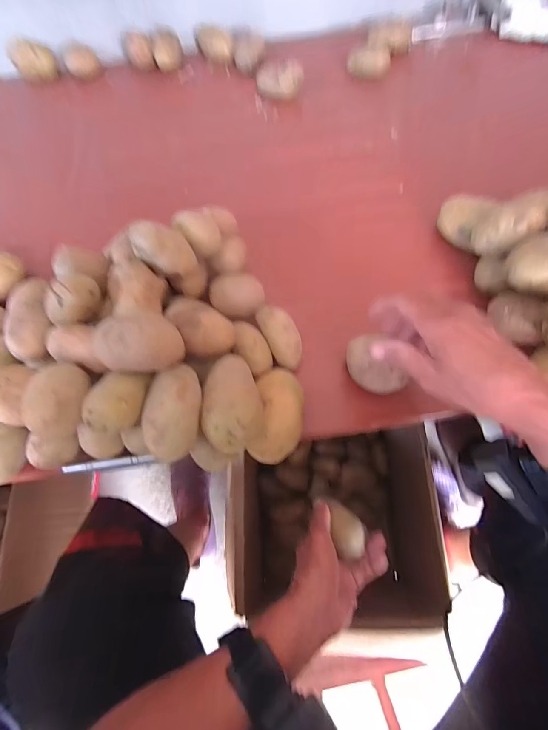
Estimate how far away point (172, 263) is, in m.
0.359
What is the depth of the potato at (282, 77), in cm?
57.5
